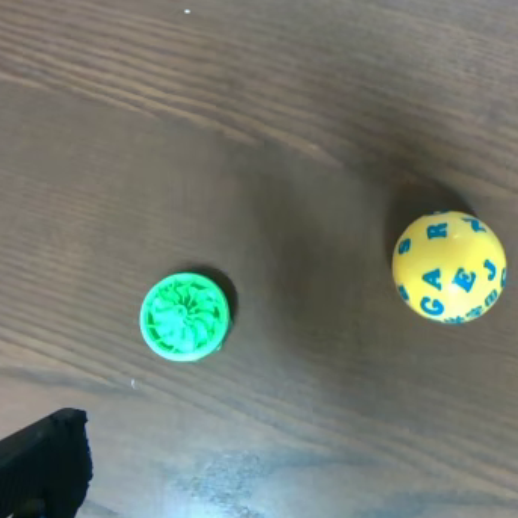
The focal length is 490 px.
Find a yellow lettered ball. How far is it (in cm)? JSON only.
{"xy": [449, 249], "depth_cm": 26.3}
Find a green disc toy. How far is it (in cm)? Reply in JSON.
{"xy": [183, 320], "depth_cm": 28.6}
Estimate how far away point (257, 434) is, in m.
0.295
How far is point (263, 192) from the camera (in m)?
0.333
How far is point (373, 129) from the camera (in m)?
0.349
